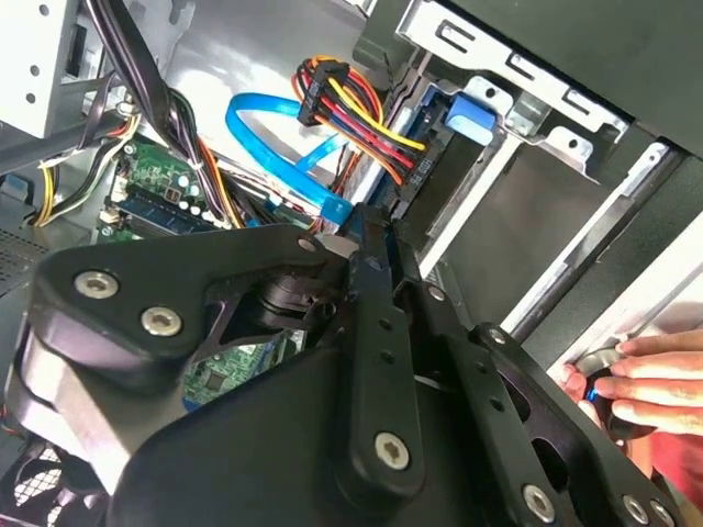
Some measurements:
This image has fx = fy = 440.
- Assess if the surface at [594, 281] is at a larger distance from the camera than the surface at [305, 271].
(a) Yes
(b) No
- (a) Yes
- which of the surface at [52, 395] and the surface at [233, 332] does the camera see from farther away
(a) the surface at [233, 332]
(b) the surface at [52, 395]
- (a) the surface at [233, 332]
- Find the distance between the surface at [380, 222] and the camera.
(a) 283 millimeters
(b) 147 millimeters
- (b) 147 millimeters
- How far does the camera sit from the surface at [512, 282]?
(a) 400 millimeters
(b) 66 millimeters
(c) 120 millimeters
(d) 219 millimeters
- (d) 219 millimeters
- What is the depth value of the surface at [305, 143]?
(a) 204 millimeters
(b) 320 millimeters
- (b) 320 millimeters
